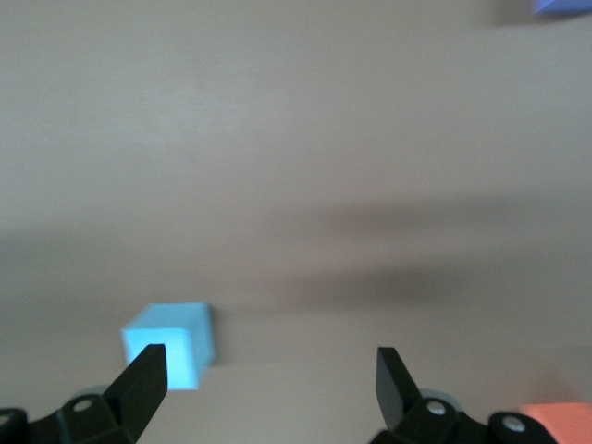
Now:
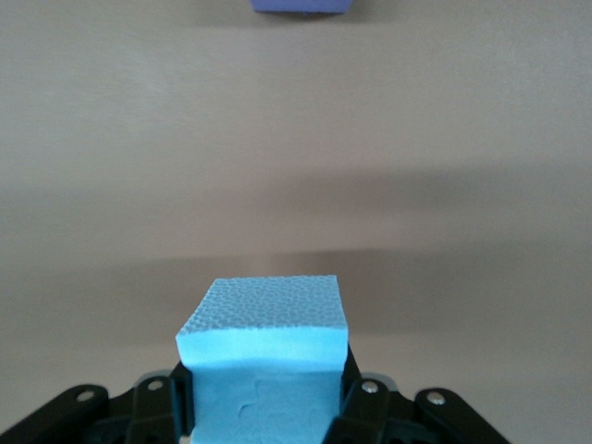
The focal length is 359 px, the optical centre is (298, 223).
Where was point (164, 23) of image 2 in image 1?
[469, 17]
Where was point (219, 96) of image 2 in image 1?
[505, 68]
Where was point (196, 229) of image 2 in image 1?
[477, 172]
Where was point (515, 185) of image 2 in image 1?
out of view
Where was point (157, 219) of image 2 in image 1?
[448, 165]
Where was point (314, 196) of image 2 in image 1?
[572, 142]
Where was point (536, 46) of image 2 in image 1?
out of view
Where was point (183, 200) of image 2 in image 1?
[469, 149]
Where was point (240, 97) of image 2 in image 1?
[521, 68]
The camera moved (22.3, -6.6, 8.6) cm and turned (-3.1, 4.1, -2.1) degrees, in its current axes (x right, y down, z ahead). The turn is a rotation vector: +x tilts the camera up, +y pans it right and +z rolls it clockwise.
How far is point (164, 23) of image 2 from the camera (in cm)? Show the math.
Same point in image 1: (469, 17)
Lens distortion: small
Corrected for the turn = (469, 17) rotated by (3.1, -4.1, 2.1) degrees = (451, 4)
Shift in x = 451 − 164 = 287 px
Pixels from centre = 451 − 298 = 153 px
Depth = (focal length × move right − pixels from centre × move ahead) / shift = (359 × 22.3 − 153 × 8.6) / 287 = (8005.7 − 1315.8) / 287 = 6689.9 / 287 = 23.3 cm
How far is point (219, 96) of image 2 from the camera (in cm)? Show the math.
Same point in image 1: (505, 68)
Lens distortion: small
Corrected for the turn = (505, 68) rotated by (3.1, -4.1, 2.1) degrees = (482, 58)
Shift in x = 482 − 219 = 263 px
Pixels from centre = 482 − 298 = 184 px
Depth = (focal length × move right − pixels from centre × move ahead) / shift = (359 × 22.3 − 184 × 8.6) / 263 = (8005.7 − 1582.4) / 263 = 6423.3 / 263 = 24.4 cm
